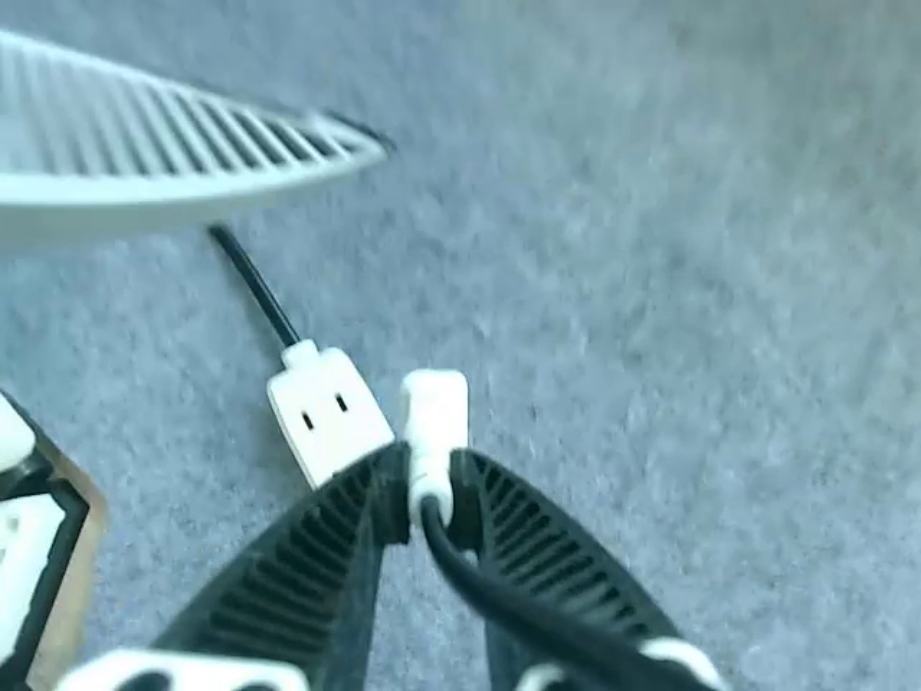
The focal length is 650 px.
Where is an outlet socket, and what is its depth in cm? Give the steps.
Position in the image: (327, 421)
Endpoints: (281, 429), (364, 383)
Span in the image = √((364 − 281)² + (429 − 383)²) = 95 px
True span ≈ 3.0 cm
Distance from the camera = focal length × true span / span in the image = 650 × 3.0 / 95 = 20.5 cm
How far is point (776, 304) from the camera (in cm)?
23.5
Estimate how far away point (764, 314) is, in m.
0.234
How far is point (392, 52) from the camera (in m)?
0.248
